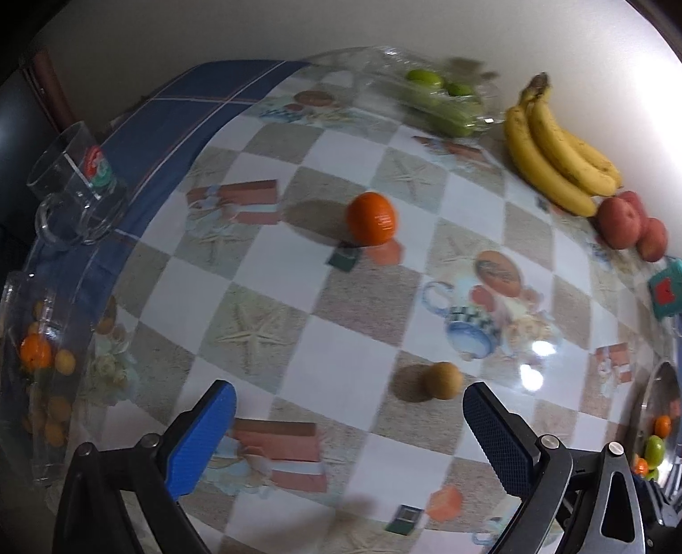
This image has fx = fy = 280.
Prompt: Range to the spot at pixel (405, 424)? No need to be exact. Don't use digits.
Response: Sixteen centimetres

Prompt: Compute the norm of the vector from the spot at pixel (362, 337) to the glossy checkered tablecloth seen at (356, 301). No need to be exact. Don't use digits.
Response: Three centimetres

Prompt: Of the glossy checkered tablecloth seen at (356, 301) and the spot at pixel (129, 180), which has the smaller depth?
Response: The glossy checkered tablecloth seen at (356, 301)

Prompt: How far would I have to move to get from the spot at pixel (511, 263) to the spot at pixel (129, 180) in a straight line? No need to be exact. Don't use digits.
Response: Forty-two centimetres

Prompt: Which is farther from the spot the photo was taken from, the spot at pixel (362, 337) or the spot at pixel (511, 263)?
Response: The spot at pixel (511, 263)

